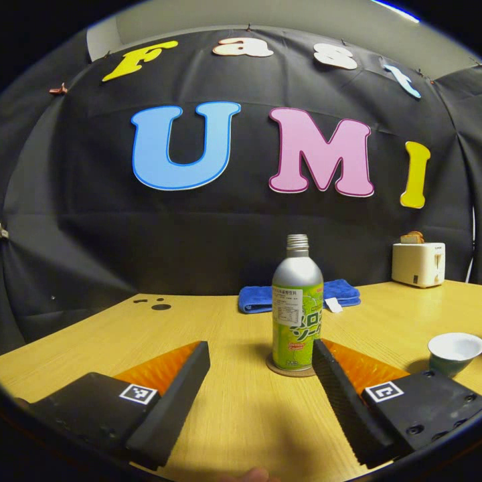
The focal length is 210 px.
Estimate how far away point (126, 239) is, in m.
0.533
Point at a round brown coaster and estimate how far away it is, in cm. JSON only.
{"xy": [300, 373], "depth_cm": 22.3}
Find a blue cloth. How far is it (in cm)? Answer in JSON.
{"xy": [255, 295], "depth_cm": 54.8}
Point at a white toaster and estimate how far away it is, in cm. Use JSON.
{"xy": [418, 258], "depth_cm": 56.7}
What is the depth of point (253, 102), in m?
0.509
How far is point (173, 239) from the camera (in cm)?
56.0
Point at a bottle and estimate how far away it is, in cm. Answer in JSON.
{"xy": [296, 280], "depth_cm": 23.2}
